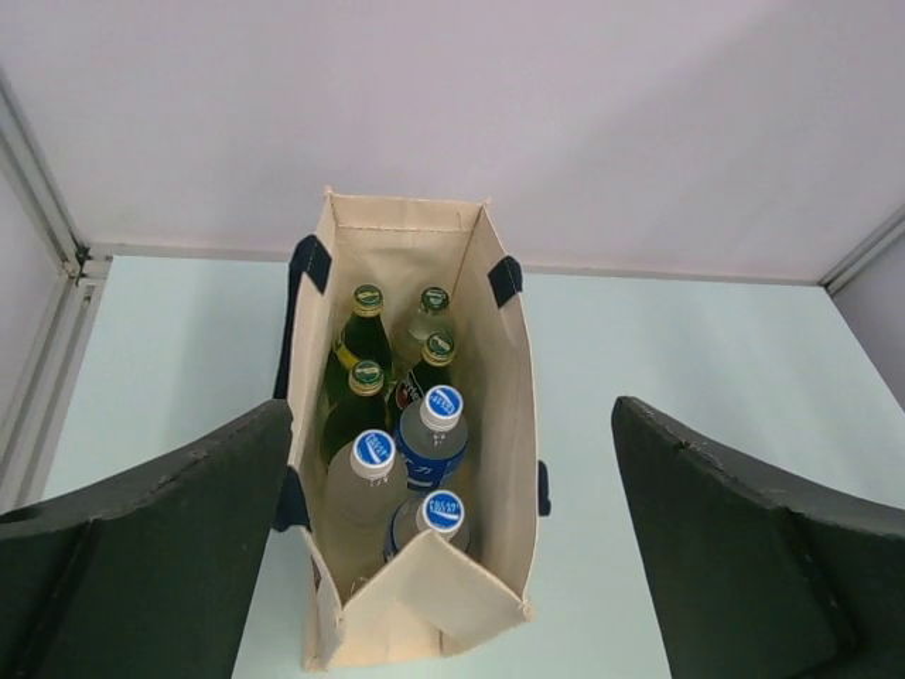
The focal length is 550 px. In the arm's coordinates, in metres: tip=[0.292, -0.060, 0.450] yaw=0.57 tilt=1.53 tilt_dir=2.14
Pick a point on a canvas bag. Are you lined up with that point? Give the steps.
Canvas bag: at (434, 601)
Going straight down, the gripper lands at: (377, 611)
Error right in the image ≈ 0.044 m
Error up in the image ≈ 0.017 m
Image right, in the arm's axes = (cos(yaw), sin(yaw)) = (cos(0.57), sin(0.57)) = (0.842, 0.540)
Image up, in the arm's axes = (-sin(yaw), cos(yaw)) = (-0.540, 0.842)
Move = error right × image right + error up × image up = 0.044 × (0.842, 0.540) + 0.017 × (-0.540, 0.842) = (0.028, 0.038) m
New position = tip + move = (0.292, -0.060) + (0.028, 0.038) = (0.320, -0.022) m
Distance to move = √(0.028² + 0.038²) = 0.047 m
Lined up (within 0.02 m)? 0.047 ≥ 0.02, so no
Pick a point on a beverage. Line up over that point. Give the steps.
Beverage: at (431, 430)
Going straight down, the gripper lands at: (377, 611)
Error right in the image ≈ 0.032 m
Error up in the image ≈ 0.132 m
Image right, in the arm's axes = (cos(yaw), sin(yaw)) = (cos(0.57), sin(0.57)) = (0.842, 0.540)
Image up, in the arm's axes = (-sin(yaw), cos(yaw)) = (-0.540, 0.842)
Move = error right × image right + error up × image up = 0.032 × (0.842, 0.540) + 0.132 × (-0.540, 0.842) = (-0.044, 0.128) m
New position = tip + move = (0.292, -0.060) + (-0.044, 0.128) = (0.248, 0.068) m
Distance to move = √((-0.044)² + 0.128²) = 0.135 m
Lined up to begin with (within 0.02 m)? 0.135 ≥ 0.02, so no
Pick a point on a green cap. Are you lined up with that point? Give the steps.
Green cap: at (365, 375)
Going straight down, the gripper lands at: (377, 611)
Error right in the image ≈ -0.024 m
Error up in the image ≈ 0.173 m
Image right, in the arm's axes = (cos(yaw), sin(yaw)) = (cos(0.57), sin(0.57)) = (0.842, 0.540)
Image up, in the arm's axes = (-sin(yaw), cos(yaw)) = (-0.540, 0.842)
Move = error right × image right + error up × image up = -0.024 × (0.842, 0.540) + 0.173 × (-0.540, 0.842) = (-0.114, 0.133) m
New position = tip + move = (0.292, -0.060) + (-0.114, 0.133) = (0.178, 0.073) m
Distance to move = √((-0.114)² + 0.133²) = 0.175 m
Lined up (within 0.02 m)? 0.175 ≥ 0.02, so no
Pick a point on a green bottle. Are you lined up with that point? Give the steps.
Green bottle: at (359, 410)
Going straight down, the gripper lands at: (377, 611)
Error right in the image ≈ -0.026 m
Error up in the image ≈ 0.167 m
Image right, in the arm's axes = (cos(yaw), sin(yaw)) = (cos(0.57), sin(0.57)) = (0.842, 0.540)
Image up, in the arm's axes = (-sin(yaw), cos(yaw)) = (-0.540, 0.842)
Move = error right × image right + error up × image up = -0.026 × (0.842, 0.540) + 0.167 × (-0.540, 0.842) = (-0.112, 0.127) m
New position = tip + move = (0.292, -0.060) + (-0.112, 0.127) = (0.180, 0.067) m
Distance to move = √((-0.112)² + 0.127²) = 0.169 m
Lined up (within 0.02 m)? 0.169 ≥ 0.02, so no
